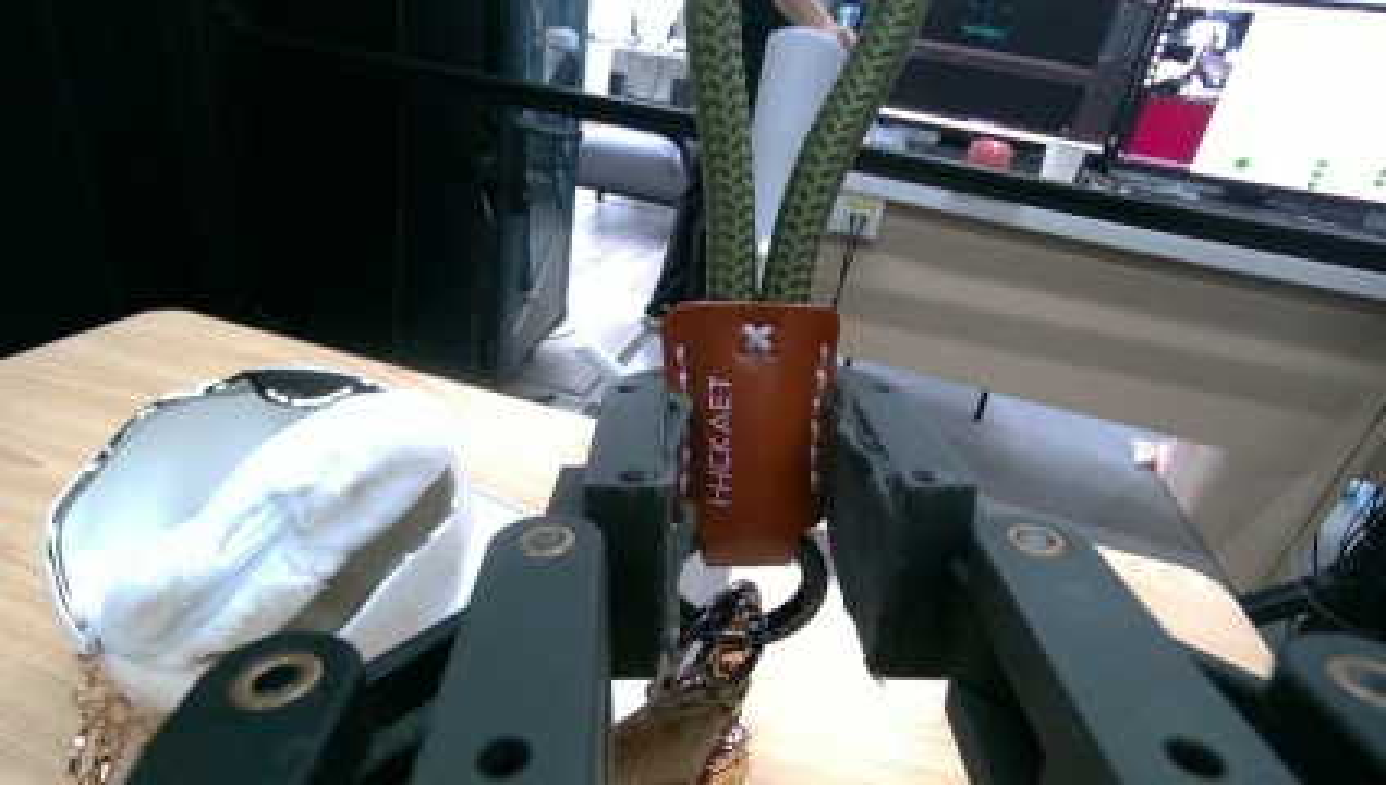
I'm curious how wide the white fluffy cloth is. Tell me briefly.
0.042 m or so.

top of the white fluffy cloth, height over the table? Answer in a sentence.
It reaches 0.133 m.

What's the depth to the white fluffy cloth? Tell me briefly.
0.214 m, roughly.

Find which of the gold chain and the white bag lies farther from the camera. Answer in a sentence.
The gold chain sits farther back.

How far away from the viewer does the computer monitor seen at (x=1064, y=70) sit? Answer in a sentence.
The camera is 1.576 m from the computer monitor seen at (x=1064, y=70).

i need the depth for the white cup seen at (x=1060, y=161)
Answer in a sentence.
Its depth is about 1.552 m.

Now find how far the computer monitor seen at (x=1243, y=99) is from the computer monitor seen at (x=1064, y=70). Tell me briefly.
0.372 m

